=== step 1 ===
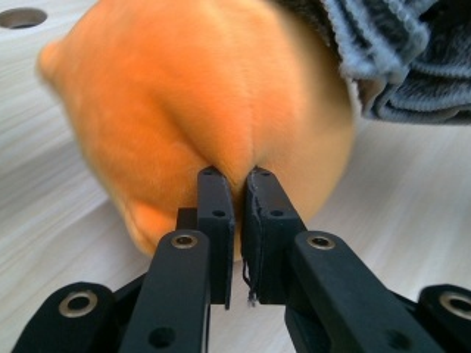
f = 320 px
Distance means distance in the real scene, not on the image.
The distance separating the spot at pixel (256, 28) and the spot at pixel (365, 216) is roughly 5.4 in.
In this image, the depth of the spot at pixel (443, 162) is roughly 9.8 in.
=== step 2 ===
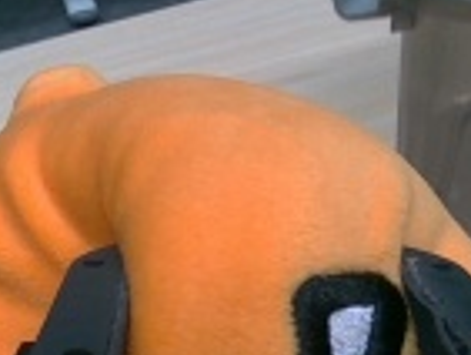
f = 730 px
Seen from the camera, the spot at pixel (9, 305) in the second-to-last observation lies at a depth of 5.4 in.
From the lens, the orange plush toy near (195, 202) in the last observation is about 4.1 in away.
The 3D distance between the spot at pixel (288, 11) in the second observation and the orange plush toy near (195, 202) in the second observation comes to 15.6 in.
